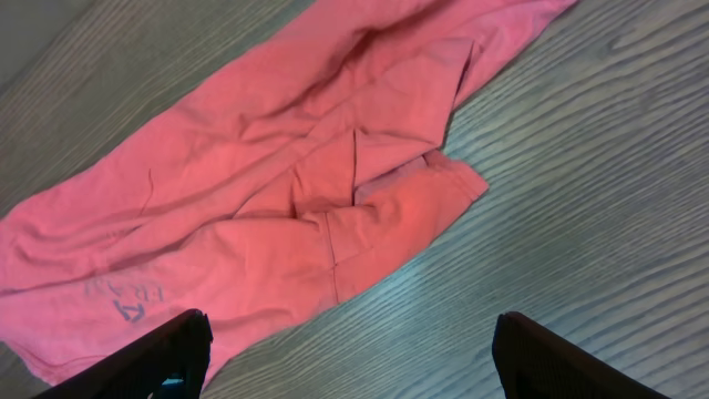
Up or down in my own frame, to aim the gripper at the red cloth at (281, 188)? down
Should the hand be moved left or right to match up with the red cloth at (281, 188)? left
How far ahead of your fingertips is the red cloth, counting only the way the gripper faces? about 0.248 m
